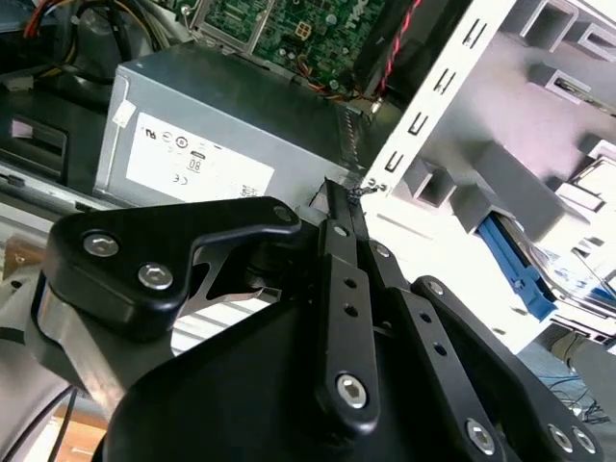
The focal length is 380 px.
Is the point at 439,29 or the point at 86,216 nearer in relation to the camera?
the point at 86,216

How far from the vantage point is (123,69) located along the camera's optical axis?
191 mm

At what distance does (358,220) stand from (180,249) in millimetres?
77

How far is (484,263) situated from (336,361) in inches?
16.52

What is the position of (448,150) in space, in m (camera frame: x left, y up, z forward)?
(-0.135, 0.075, 0.362)

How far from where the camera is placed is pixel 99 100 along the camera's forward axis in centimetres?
34.1

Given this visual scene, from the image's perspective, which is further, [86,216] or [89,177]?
[89,177]

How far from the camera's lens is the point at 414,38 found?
178 mm

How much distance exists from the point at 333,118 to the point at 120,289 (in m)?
0.246

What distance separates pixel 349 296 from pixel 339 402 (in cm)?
3.0

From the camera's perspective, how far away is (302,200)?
225mm

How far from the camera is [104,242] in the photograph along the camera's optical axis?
0.249ft

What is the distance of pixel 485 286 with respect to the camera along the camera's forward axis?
1.492 feet

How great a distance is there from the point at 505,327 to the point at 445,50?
43.3 centimetres

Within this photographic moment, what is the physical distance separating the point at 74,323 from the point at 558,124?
0.401 meters

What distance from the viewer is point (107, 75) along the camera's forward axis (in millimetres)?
336

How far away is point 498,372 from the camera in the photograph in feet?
0.299

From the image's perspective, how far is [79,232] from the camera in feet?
0.246

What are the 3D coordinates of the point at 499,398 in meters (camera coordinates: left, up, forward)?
(-0.045, -0.040, 0.088)

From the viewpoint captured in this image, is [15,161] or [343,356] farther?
[15,161]

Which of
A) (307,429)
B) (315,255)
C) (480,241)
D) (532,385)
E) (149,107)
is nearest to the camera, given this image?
(307,429)

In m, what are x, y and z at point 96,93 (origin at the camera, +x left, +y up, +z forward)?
(0.188, 0.121, 0.339)

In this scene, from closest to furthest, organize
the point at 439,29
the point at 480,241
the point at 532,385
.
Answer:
the point at 532,385, the point at 439,29, the point at 480,241
